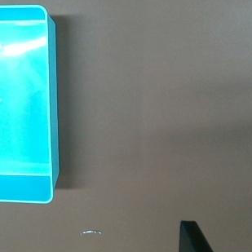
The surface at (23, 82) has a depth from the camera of 58.9 centimeters.
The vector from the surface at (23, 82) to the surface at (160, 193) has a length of 34.5 centimeters.
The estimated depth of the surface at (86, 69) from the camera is 58.4 centimeters.
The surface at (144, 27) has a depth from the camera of 57.0 centimeters.
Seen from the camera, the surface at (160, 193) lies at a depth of 63.7 centimeters.
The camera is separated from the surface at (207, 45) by 57.8 centimeters.
